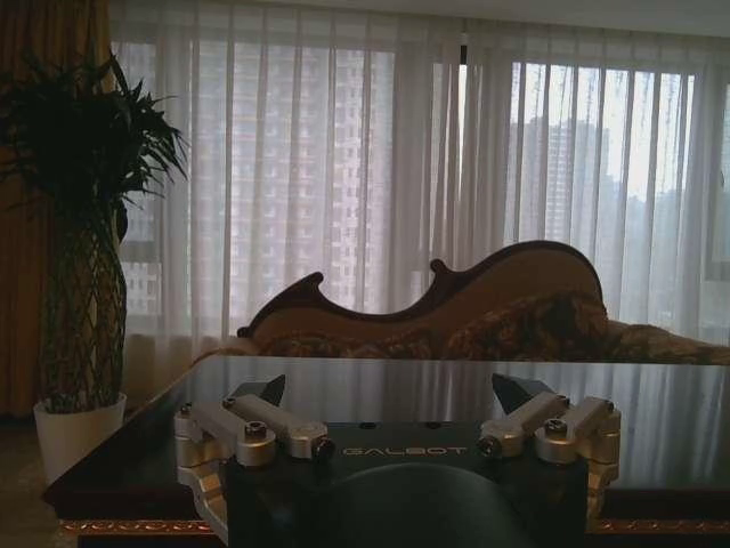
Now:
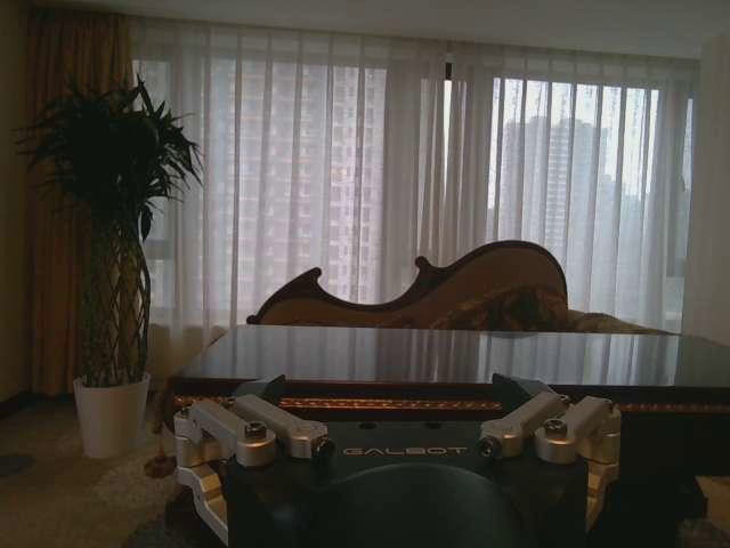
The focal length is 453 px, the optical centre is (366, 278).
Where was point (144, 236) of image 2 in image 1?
[120, 236]
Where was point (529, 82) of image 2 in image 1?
[553, 66]
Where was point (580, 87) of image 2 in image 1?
[609, 71]
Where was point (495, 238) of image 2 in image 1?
[516, 239]
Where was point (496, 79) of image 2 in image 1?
[516, 63]
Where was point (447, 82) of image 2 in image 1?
[462, 67]
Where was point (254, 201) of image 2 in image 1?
[250, 199]
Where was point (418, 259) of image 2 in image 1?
[433, 262]
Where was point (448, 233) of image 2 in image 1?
[464, 233]
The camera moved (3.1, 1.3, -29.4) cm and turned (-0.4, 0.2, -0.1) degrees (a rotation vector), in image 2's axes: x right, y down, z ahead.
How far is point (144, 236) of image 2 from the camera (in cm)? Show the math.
In image 1: (120, 236)
Lens distortion: small
Without the rotation = (120, 236) rotated by (0.4, -0.2, 0.1) degrees = (118, 232)
Shift in x = 118 − 144 = -26 px
Pixels from centre = 118 − 366 = -248 px
Depth = (focal length × move right − pixels from centre × move ahead) ÷ shift = (453 × 3.1 − (-248) × (-29.4)) ÷ (-26) = (1404.3 − 7291.2) ÷ (-26) = -5886.9 ÷ (-26) = 226.4 cm
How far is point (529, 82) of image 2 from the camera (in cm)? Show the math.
In image 1: (553, 66)
Lens distortion: small
Without the rotation = (553, 66) rotated by (0.4, -0.2, 0.1) degrees = (552, 63)
Shift in x = 552 − 529 = 23 px
Pixels from centre = 552 − 366 = 186 px
Depth = (focal length × move right − pixels from centre × move ahead) ÷ shift = (453 × 3.1 − 186 × (-29.4)) ÷ 23 = (1404.3 − (-5468.4)) ÷ 23 = 6872.7 ÷ 23 = 298.8 cm
